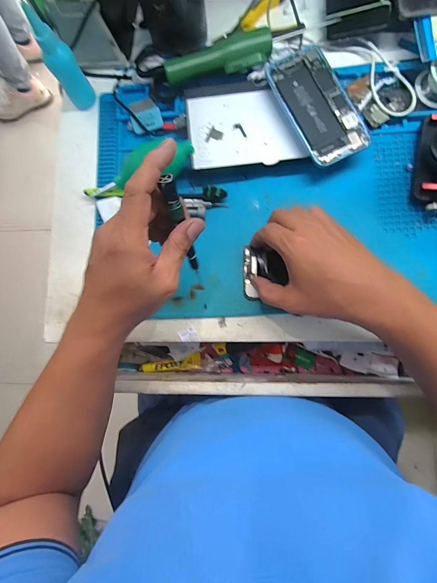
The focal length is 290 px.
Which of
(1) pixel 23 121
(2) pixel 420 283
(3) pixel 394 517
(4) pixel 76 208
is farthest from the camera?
(1) pixel 23 121

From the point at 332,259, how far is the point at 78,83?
1.295 feet

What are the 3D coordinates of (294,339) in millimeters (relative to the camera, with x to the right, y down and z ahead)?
(93, 58, 356)

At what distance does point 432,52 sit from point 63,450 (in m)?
0.603

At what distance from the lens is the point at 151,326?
36.8 centimetres

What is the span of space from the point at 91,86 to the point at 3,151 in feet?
4.144

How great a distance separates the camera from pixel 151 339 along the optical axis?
36.9 cm

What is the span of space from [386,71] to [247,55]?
0.183 m

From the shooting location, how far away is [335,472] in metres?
0.248

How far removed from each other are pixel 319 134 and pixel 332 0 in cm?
21.2

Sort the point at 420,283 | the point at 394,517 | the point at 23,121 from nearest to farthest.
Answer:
the point at 394,517, the point at 420,283, the point at 23,121

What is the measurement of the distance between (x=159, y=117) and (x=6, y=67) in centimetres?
115.6

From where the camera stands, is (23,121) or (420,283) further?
(23,121)

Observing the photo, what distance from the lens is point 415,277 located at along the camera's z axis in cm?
34.9

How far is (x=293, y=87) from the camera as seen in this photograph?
36.1 centimetres

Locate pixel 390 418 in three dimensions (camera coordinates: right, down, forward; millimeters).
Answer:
(276, 204, 471)

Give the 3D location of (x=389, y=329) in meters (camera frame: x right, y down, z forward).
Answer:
(0.153, 0.034, 0.263)

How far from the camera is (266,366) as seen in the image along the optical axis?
1.477ft

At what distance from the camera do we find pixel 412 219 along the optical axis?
0.363 m

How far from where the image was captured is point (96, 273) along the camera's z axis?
251 mm

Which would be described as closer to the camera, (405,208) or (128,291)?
(128,291)

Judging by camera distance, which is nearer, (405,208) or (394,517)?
(394,517)

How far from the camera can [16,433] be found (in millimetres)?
290
